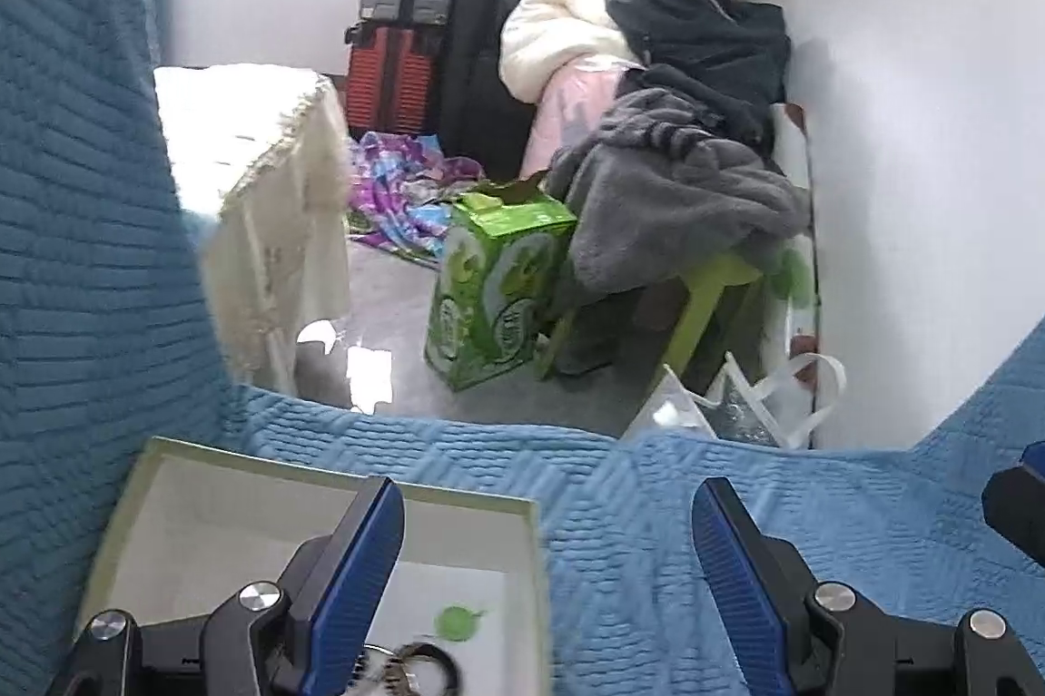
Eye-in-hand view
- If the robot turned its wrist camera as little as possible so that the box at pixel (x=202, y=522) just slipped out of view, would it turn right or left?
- Right.
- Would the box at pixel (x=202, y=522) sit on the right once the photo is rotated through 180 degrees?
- Yes.
